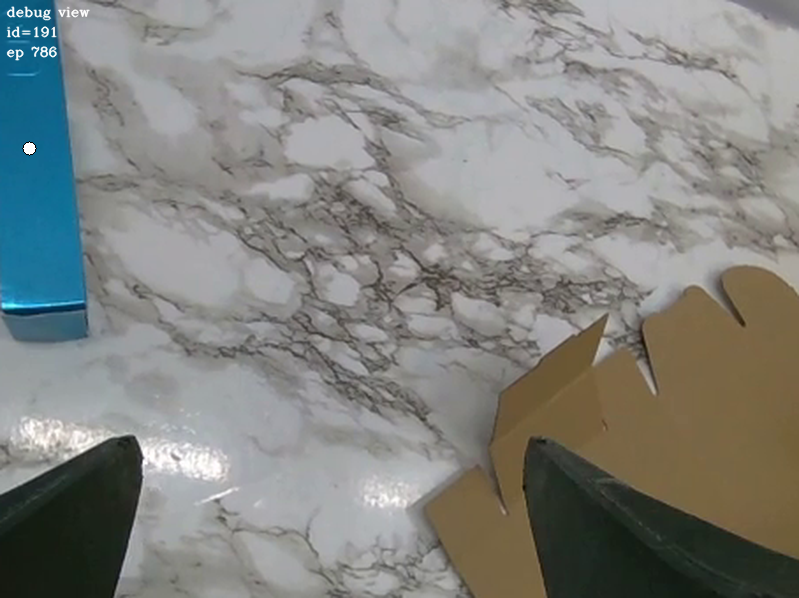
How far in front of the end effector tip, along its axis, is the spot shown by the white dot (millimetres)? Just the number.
224
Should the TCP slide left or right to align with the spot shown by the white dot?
left
